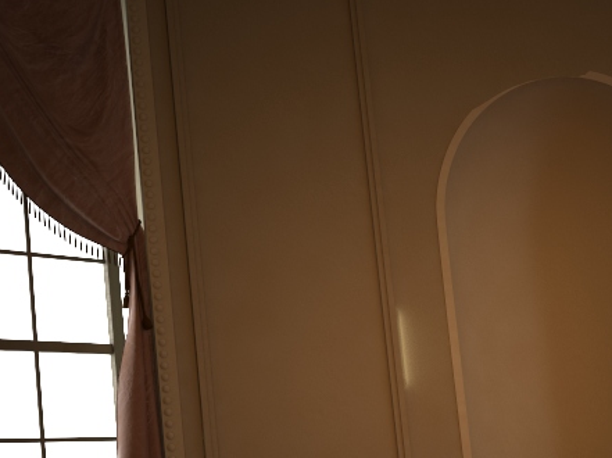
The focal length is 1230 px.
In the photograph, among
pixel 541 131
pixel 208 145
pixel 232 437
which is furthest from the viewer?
pixel 541 131

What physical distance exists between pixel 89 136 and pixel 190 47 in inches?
19.8

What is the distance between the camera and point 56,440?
4.09 m

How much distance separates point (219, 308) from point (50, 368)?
587 millimetres

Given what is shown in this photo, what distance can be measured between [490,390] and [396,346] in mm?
519

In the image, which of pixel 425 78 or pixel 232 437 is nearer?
pixel 232 437

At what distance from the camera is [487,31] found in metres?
4.60

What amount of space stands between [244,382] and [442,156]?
42.9 inches

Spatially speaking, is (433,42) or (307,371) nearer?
(307,371)

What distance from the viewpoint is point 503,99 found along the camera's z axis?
15.0ft

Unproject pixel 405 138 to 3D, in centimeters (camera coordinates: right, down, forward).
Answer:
(36, -32, 449)

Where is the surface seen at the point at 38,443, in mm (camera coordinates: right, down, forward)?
(-865, 697, 4049)

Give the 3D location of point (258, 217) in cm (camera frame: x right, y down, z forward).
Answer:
(-16, -4, 434)

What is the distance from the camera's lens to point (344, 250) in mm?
4360

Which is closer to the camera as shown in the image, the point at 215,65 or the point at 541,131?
the point at 215,65

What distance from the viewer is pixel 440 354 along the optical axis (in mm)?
4280

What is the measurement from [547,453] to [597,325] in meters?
0.54

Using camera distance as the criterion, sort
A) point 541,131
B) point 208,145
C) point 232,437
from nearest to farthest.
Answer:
point 232,437, point 208,145, point 541,131

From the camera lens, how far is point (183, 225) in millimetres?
4270

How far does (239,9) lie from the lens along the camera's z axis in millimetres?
4543

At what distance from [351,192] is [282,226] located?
0.28m

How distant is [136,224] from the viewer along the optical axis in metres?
4.24

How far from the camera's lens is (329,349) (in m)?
4.25
